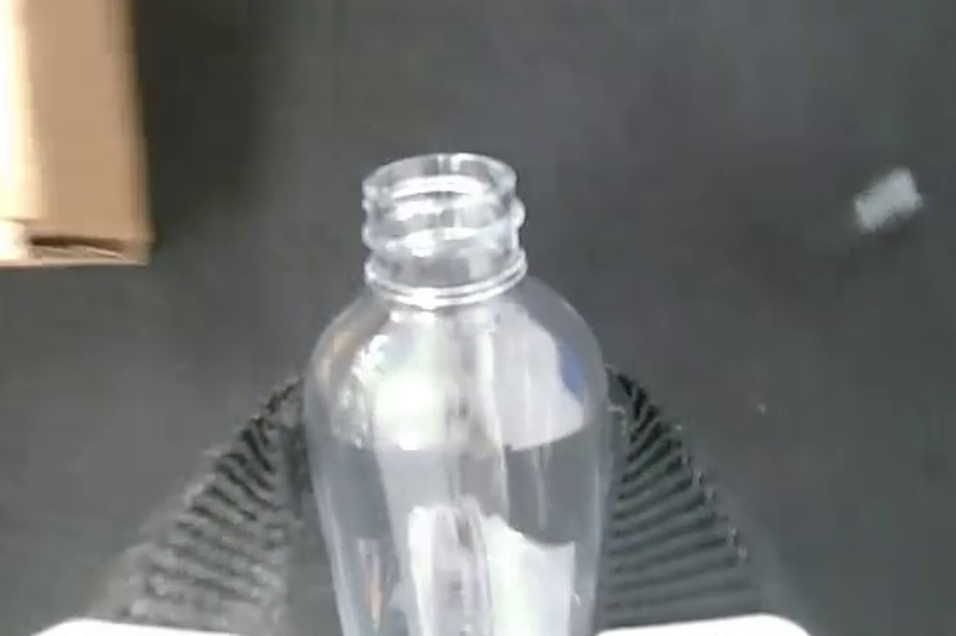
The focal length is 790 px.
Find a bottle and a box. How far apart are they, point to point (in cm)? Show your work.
Bottle: at (456, 400), depth ≈ 10.2 cm
Box: at (42, 138), depth ≈ 13.8 cm
Difference in the image plane ≈ 8.4 cm
Depth difference = 13.8 − 10.2 = 3.6 cm
Straight-line distance = √(difference in the image plane² + depth difference²) = √(8.4² + 3.6²) = 9.1 cm
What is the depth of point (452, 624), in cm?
10.9
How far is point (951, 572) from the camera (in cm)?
18.8
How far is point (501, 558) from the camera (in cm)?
10.6
